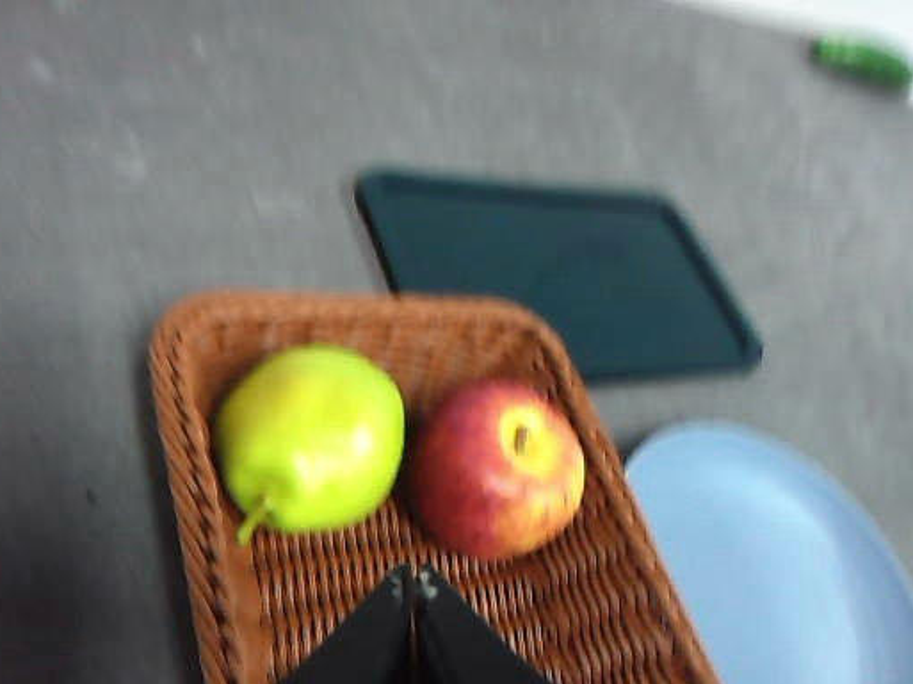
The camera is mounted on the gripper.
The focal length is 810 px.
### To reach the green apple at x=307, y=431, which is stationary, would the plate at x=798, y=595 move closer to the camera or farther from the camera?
Closer.

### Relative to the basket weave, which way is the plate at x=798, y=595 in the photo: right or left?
Right.

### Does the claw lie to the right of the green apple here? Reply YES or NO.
YES.

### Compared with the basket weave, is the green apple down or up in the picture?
Up.

